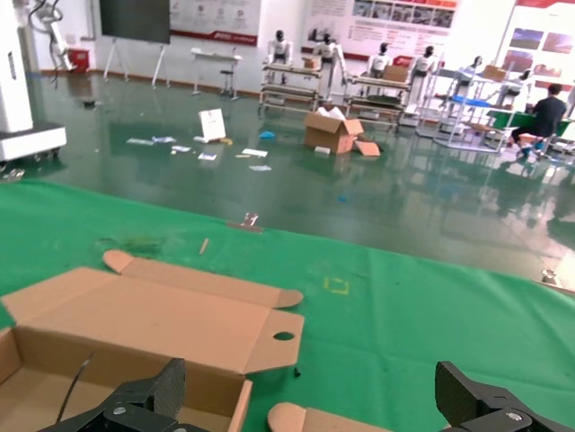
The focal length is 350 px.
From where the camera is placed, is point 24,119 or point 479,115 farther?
point 479,115

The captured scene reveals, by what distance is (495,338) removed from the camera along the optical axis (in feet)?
1.636

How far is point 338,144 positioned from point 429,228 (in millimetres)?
1563

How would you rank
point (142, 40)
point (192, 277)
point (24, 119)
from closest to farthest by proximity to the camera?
1. point (192, 277)
2. point (24, 119)
3. point (142, 40)

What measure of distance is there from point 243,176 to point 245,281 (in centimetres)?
292.4

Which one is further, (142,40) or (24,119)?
(142,40)

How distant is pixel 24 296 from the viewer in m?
0.388

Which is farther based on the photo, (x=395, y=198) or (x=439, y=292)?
(x=395, y=198)

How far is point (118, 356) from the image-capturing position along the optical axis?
13.38 inches

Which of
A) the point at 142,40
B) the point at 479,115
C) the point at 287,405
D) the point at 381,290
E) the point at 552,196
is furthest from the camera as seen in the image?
the point at 142,40

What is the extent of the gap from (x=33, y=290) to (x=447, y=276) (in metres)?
0.630

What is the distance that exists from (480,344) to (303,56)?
7.101 m

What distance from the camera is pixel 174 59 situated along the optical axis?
22.708 ft

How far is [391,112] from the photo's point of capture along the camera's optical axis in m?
6.543

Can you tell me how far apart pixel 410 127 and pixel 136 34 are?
5618 mm

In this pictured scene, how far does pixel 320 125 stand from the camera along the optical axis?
13.743ft

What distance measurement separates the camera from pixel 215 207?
8.862 feet

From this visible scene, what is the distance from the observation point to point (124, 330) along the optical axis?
0.366 m

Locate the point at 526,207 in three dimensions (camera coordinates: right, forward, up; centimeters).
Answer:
(277.5, 407.4, 12.7)

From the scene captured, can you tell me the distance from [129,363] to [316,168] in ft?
12.356

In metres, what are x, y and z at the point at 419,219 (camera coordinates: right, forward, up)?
(1.202, 3.260, -0.008)

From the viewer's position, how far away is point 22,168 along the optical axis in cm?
267.7

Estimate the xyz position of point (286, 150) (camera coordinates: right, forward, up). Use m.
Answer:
(-0.041, 4.370, 0.835)
